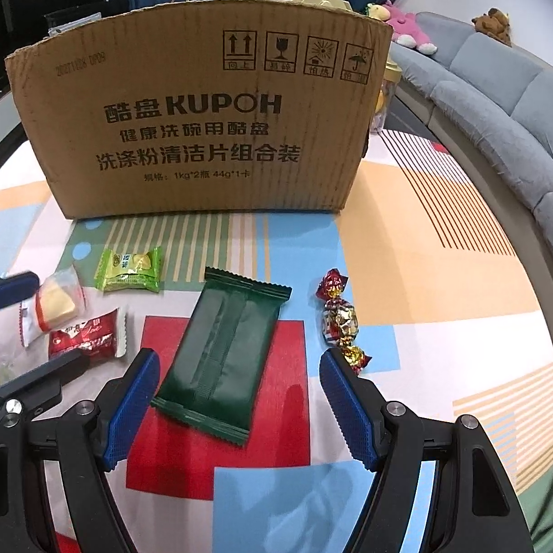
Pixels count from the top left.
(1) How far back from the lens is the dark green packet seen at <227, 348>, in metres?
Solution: Looks like 0.146 metres.
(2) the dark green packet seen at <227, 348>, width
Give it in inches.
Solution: Somewhere near 1.8 inches.
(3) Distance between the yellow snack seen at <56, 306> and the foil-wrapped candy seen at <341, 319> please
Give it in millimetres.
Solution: 178 millimetres or so.
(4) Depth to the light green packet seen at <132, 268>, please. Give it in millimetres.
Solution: The depth is 170 millimetres.
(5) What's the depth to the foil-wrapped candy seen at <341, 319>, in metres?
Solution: 0.145 metres from the camera.
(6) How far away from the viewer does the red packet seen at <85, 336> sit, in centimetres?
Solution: It's about 13.8 centimetres away.
